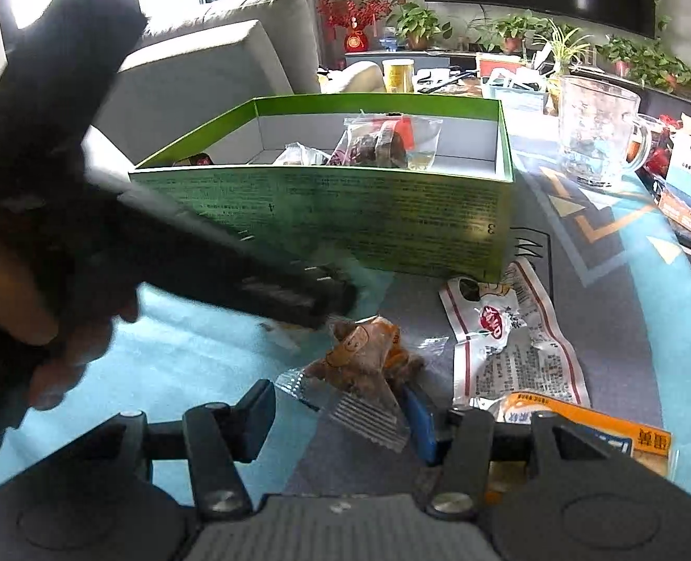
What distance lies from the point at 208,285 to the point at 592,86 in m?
0.41

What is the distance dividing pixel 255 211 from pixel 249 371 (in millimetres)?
108

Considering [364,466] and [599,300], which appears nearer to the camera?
[364,466]

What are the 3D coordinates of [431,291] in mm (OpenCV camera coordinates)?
(50, 6, 223)

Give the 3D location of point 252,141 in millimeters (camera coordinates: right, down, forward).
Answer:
(-106, -159, 418)

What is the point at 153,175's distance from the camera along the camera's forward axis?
25.3cm

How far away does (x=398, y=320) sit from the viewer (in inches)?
8.16

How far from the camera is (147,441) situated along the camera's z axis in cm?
7.6

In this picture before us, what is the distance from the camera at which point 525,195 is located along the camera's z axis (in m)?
0.31

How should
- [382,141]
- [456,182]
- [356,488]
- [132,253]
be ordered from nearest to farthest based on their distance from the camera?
[132,253] → [356,488] → [456,182] → [382,141]

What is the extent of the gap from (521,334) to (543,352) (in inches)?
0.57

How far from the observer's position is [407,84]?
3.158 ft

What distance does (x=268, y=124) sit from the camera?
41.9 cm

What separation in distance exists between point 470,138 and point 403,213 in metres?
0.20

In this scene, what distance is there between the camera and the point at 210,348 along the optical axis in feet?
0.66

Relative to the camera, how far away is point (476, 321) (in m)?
0.19

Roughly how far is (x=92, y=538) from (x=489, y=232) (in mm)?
209

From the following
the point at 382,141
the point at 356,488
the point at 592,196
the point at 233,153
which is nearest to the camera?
the point at 356,488

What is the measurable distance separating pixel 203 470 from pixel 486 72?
1.29 m

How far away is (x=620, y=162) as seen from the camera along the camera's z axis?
0.968ft

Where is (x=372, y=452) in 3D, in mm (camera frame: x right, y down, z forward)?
(11, 70, 148)

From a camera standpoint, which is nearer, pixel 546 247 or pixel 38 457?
pixel 38 457

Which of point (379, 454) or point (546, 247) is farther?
point (546, 247)
